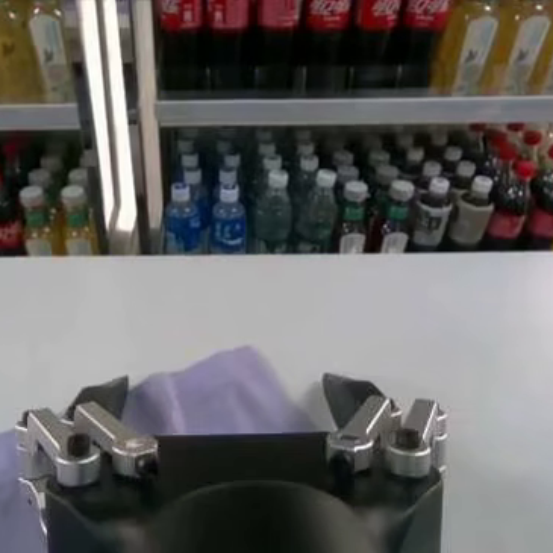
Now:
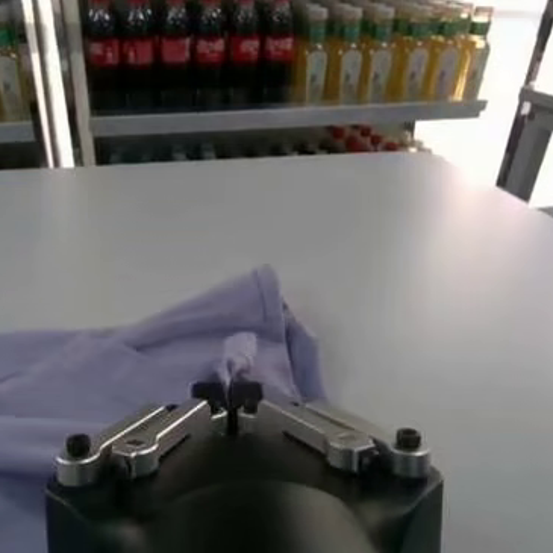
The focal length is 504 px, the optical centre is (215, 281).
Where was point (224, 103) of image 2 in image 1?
[341, 86]
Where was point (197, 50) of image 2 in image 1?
[311, 11]
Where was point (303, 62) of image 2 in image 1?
[461, 32]
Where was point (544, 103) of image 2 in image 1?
out of view
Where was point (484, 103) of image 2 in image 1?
out of view
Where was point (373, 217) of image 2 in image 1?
out of view
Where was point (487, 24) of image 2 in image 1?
out of view
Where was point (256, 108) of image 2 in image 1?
[384, 94]
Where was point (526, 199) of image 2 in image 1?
out of view
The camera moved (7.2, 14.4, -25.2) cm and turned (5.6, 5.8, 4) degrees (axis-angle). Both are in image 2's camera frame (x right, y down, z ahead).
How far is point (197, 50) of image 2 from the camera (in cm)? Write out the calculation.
Same point in image 1: (311, 11)
Lens distortion: small
Corrected for the turn = (311, 11) rotated by (-5.6, -5.8, -4) degrees = (240, 70)
Shift in x = 240 − 197 = 43 px
Pixels from centre = 240 − 215 = 25 px
Depth = (focal length × move right − pixels from centre × move ahead) ÷ shift = (504 × 7.2 − 25 × (-25.2)) ÷ 43 = (3628.8 − (-630)) ÷ 43 = 4258.8 ÷ 43 = 99.0 cm
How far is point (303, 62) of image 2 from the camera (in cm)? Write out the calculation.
Same point in image 1: (461, 32)
Lens distortion: small
Corrected for the turn = (461, 32) rotated by (-5.6, -5.8, -4) degrees = (377, 86)
Shift in x = 377 − 303 = 74 px
Pixels from centre = 377 − 215 = 162 px
Depth = (focal length × move right − pixels from centre × move ahead) ÷ shift = (504 × 7.2 − 162 × (-25.2)) ÷ 74 = (3628.8 − (-4082.4)) ÷ 74 = 7711.2 ÷ 74 = 104.2 cm
